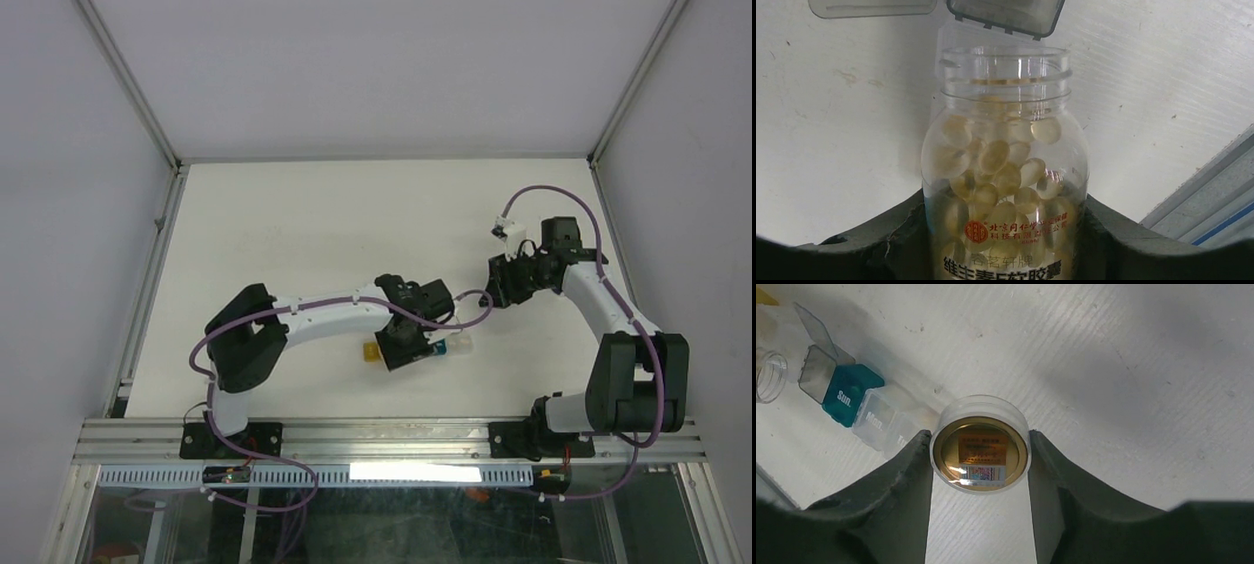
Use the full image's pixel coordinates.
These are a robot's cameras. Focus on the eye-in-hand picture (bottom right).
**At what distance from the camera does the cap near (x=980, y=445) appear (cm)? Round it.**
13 centimetres.

